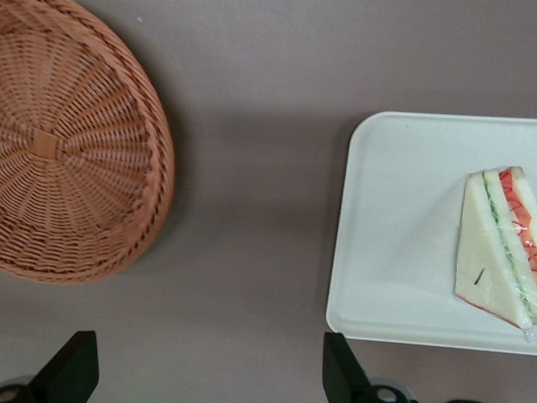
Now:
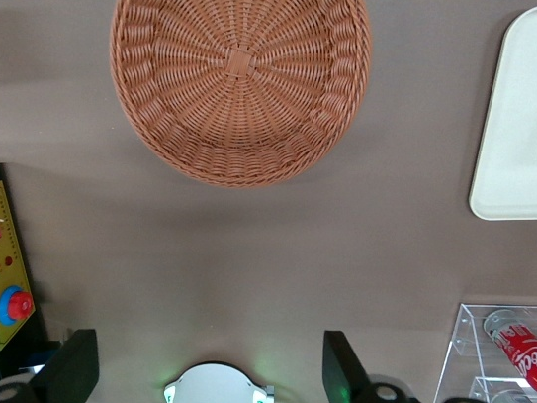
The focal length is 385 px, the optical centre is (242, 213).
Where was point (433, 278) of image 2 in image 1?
[296, 387]
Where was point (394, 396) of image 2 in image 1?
on the gripper
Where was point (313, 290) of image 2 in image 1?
[166, 384]
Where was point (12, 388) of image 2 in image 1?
on the gripper
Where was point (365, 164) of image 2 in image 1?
[206, 262]
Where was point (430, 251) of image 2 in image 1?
[290, 358]
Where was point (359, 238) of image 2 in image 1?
[209, 337]
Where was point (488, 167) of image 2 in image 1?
[347, 279]
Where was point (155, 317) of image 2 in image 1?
hidden
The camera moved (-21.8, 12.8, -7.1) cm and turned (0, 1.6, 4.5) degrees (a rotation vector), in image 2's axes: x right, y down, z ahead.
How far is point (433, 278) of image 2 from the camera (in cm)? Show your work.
Same point in image 1: (296, 387)
Lens distortion: small
Without the rotation = (296, 387) rotated by (0, -1.6, -4.5) degrees = (298, 382)
Disparity in x = 298 - 433 = -135 px
Pixels from centre = 298 - 242 = 56 px
Depth = (focal length * move right - pixels from centre * move ahead) / disparity = (385 * (-21.8) - 56 * (-7.1)) / (-135) = (-8393 - (-397.6)) / (-135) = -7995.4 / (-135) = 59.2 cm
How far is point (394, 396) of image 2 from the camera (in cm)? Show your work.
Same point in image 1: it moves with the camera, so can't triangulate
Estimated depth: about 10.1 cm
